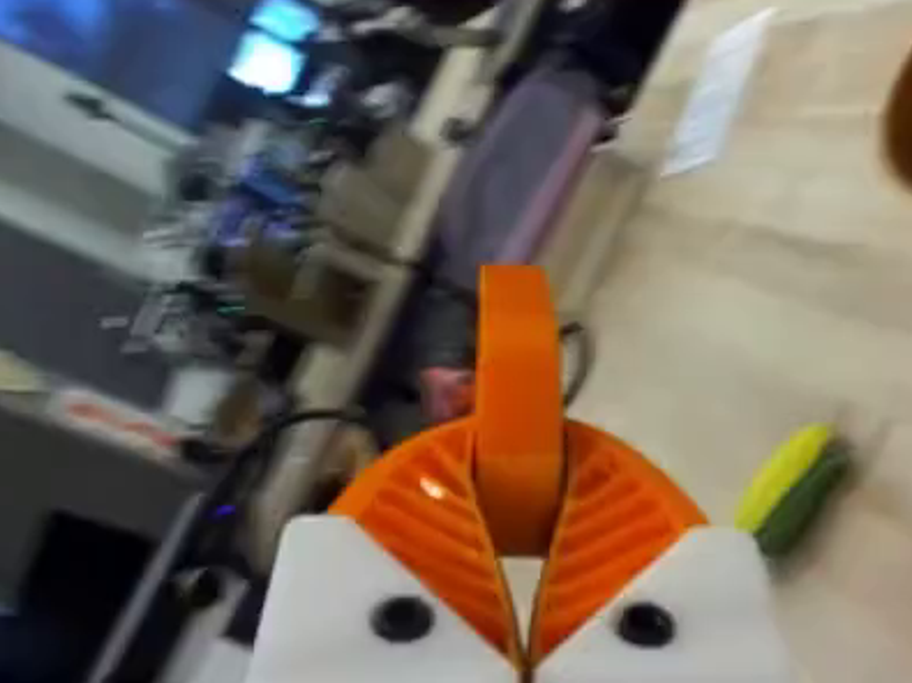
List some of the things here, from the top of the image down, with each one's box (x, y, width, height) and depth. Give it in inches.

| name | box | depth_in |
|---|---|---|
| white paper strip | [660, 9, 116, 166] | 31.2 |
| gray office chair | [367, 65, 240, 341] | 33.6 |

